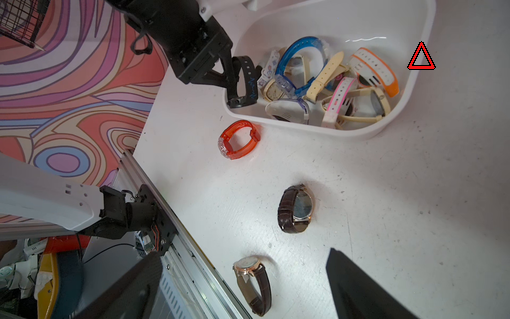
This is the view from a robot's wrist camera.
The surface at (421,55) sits 22.4cm from the gripper's fingertips.
